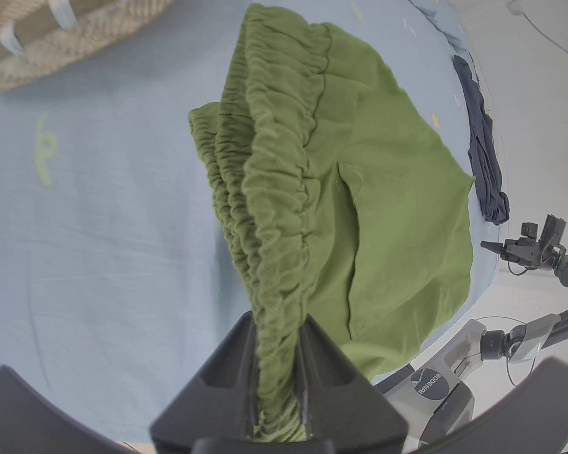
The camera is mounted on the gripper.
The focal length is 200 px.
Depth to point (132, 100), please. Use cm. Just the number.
9.7
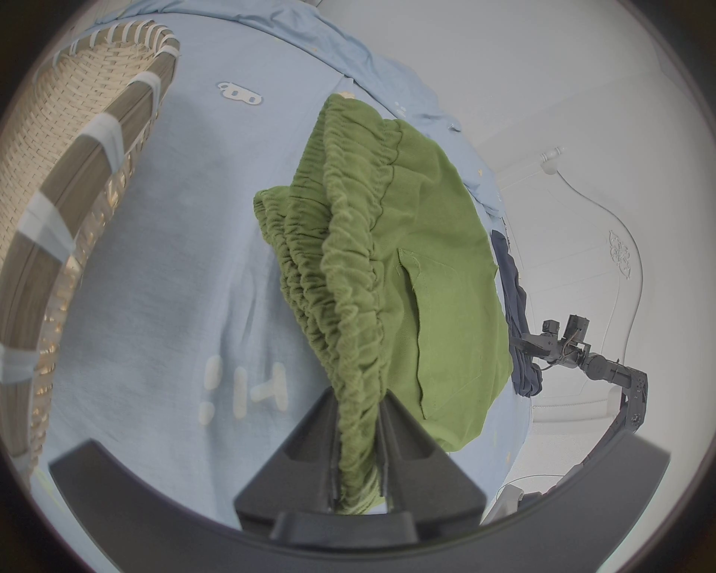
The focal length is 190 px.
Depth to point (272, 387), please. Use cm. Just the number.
9.4
